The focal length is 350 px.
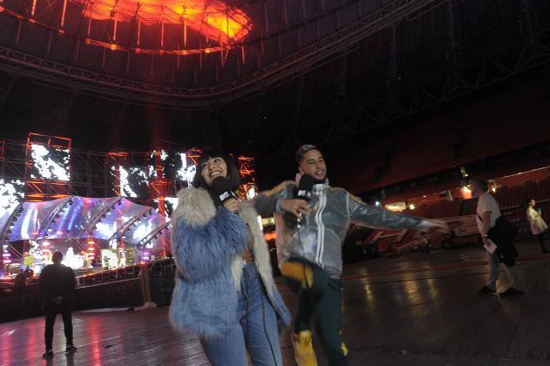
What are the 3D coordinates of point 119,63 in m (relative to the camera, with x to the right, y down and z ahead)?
(-11.47, -8.83, 25.33)

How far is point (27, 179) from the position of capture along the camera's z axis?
2058cm

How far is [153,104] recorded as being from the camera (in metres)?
24.5

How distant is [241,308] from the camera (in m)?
1.71

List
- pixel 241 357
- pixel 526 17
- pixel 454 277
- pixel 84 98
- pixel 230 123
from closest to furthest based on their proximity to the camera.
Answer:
pixel 241 357, pixel 454 277, pixel 526 17, pixel 84 98, pixel 230 123

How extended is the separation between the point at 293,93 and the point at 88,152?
15.4 metres

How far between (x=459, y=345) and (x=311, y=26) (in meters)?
24.9

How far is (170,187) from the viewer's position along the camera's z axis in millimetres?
27195

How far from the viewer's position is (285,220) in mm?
2409

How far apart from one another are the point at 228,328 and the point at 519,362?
2.36 metres

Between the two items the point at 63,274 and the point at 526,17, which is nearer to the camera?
the point at 63,274

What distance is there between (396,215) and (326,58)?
21783 millimetres

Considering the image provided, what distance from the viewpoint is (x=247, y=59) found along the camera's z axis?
88.2 ft

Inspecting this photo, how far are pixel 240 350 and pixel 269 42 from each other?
1061 inches

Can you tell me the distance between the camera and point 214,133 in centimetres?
2592

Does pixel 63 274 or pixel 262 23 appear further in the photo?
pixel 262 23

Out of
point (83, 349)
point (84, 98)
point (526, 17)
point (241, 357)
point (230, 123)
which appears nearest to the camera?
point (241, 357)

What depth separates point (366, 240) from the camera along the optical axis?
21307 mm

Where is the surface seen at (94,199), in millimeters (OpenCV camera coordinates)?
(-9735, 870, 18400)

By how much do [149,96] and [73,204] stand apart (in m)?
9.58

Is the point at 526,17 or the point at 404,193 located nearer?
the point at 526,17

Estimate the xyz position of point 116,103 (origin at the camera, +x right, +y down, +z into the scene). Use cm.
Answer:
(-1155, -579, 2491)

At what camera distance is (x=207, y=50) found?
83.6 ft
